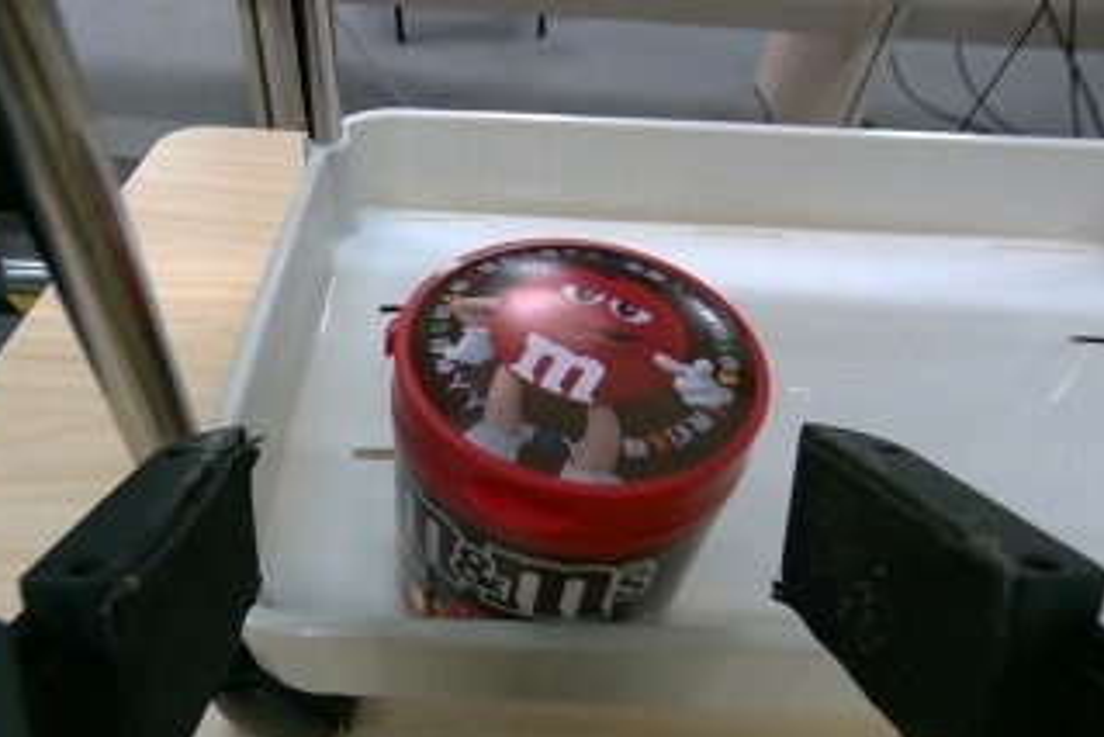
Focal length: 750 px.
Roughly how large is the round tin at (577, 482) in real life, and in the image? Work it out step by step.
Actual size ~ 7.1 cm
Endpoints: (577, 240), (577, 617)
Size in the image = 617 - 240 = 377 px
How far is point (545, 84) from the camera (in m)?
1.961
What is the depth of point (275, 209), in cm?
36.3
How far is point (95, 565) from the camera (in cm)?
6.8
